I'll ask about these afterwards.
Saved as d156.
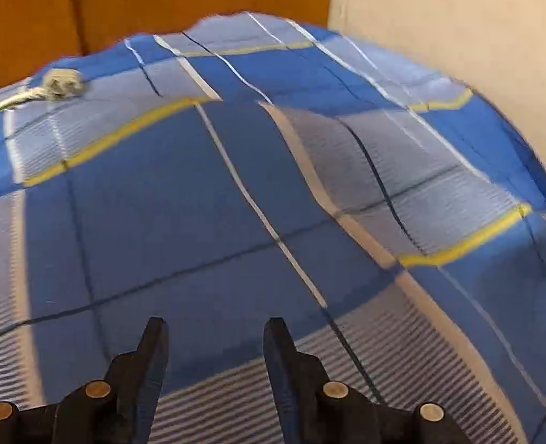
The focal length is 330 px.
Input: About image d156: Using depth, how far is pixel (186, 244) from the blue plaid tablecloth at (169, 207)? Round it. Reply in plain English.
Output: approx 3cm
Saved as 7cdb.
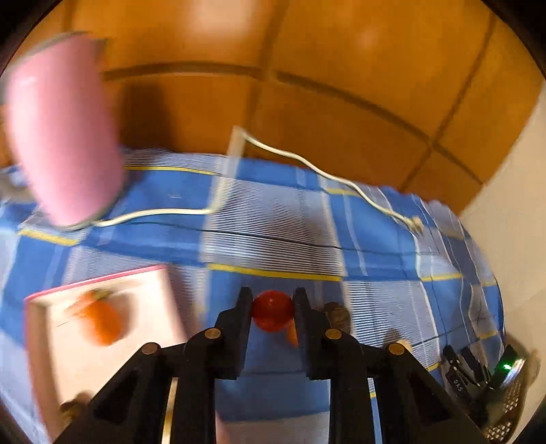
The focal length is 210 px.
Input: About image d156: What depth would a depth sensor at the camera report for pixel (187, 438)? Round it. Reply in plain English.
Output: I'd say 10cm.
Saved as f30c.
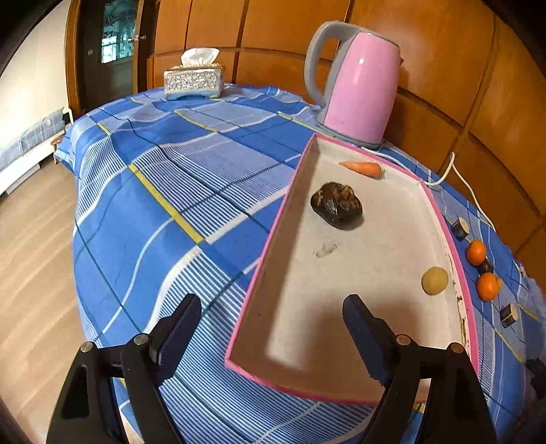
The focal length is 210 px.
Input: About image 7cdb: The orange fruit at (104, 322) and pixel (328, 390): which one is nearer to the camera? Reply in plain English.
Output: The orange fruit at (104, 322) is nearer.
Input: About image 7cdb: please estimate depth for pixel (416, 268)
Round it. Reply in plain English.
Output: Depth: 31cm.
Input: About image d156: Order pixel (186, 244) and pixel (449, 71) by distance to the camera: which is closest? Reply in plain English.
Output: Pixel (186, 244) is nearer the lens.
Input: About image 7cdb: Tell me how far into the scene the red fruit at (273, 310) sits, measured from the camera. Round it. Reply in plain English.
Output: 11cm.
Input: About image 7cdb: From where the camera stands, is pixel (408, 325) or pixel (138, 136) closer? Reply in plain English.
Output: Pixel (408, 325) is closer to the camera.
